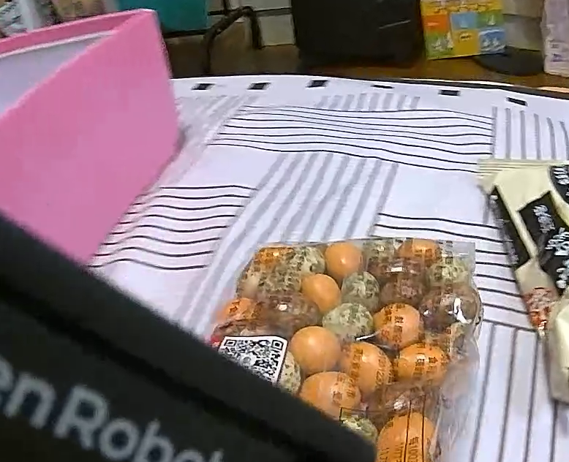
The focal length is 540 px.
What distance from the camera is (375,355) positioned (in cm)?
14.8

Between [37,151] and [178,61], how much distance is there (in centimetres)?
139.3

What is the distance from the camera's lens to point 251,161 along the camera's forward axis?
1.275ft

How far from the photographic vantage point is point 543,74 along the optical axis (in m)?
1.541

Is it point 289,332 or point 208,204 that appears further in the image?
point 208,204

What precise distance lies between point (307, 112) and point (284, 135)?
0.042 m

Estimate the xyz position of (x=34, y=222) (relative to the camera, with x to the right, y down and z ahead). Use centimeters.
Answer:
(-12.2, -0.9, 25.1)

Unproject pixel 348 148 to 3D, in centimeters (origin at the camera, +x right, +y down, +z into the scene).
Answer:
(4.5, -6.0, 38.9)

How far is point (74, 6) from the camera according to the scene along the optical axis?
1.496m

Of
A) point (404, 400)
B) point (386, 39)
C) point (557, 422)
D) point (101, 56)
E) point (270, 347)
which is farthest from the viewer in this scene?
point (386, 39)

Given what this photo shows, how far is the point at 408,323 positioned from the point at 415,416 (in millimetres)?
32

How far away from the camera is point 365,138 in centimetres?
39.9

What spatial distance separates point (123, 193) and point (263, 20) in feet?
5.181

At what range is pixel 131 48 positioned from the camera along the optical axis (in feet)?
1.028

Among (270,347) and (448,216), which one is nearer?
(270,347)

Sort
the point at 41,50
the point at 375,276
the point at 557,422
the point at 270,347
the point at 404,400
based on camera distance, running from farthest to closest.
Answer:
1. the point at 41,50
2. the point at 557,422
3. the point at 375,276
4. the point at 270,347
5. the point at 404,400

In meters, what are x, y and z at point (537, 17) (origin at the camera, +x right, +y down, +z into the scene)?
(0.798, -0.732, 1.561)

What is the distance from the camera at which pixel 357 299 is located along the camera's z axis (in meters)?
0.170

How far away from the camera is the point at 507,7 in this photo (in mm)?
1576

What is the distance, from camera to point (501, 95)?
0.450m

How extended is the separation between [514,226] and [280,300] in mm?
163

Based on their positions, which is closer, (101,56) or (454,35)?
(101,56)

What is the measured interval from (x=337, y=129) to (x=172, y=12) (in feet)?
4.183
